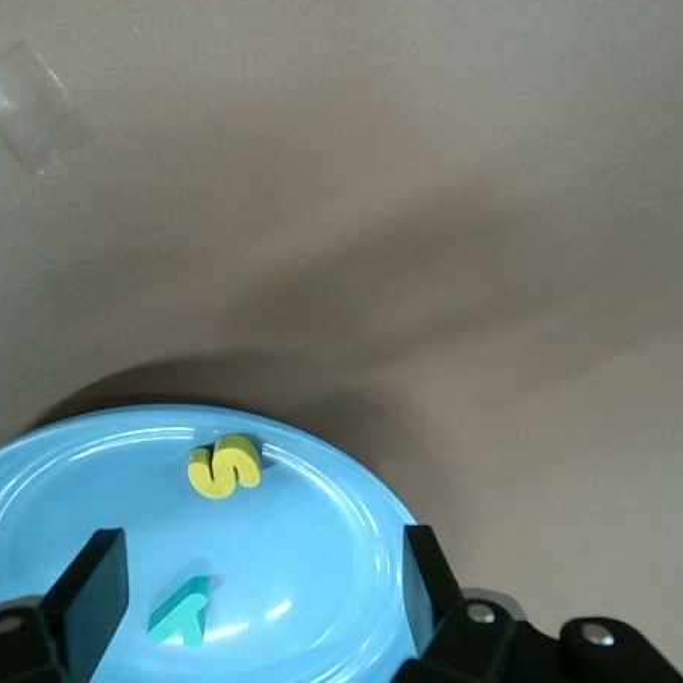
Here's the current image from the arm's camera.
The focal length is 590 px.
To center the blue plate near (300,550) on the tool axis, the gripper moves 0.4 inches to the right and 1.2 inches down.
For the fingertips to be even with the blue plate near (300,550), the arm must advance 2.4 inches.
